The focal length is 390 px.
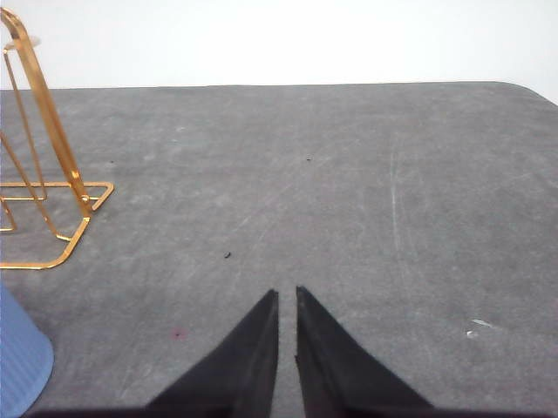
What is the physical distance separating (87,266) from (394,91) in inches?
20.76

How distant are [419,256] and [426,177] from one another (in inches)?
5.12

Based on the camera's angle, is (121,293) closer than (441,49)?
Yes

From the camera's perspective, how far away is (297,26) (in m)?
0.63

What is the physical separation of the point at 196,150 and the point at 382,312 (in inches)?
11.90

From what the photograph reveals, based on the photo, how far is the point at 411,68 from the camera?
2.166 ft

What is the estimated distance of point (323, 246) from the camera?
0.32 meters

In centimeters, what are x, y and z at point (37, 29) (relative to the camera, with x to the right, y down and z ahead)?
(-40.2, -28.9, 63.5)

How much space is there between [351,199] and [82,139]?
353 millimetres

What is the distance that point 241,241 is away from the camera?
0.33 meters

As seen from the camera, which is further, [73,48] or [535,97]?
[73,48]

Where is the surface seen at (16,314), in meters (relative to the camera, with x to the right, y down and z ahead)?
(-0.146, 0.058, 0.214)

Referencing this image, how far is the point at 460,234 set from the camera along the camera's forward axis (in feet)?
1.08

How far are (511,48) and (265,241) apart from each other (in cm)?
57.0

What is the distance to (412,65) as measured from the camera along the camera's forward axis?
2.157 feet

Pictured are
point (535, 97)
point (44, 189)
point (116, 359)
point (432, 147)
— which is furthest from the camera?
point (535, 97)

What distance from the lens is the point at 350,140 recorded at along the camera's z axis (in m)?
0.49

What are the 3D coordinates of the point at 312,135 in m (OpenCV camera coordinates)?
(0.033, -0.093, 0.502)

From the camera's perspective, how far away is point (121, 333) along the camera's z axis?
0.25 metres

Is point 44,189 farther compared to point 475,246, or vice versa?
point 44,189

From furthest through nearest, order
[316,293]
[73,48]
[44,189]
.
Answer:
1. [73,48]
2. [44,189]
3. [316,293]

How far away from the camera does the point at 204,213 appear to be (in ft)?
1.18

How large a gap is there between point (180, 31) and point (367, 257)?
0.51 m
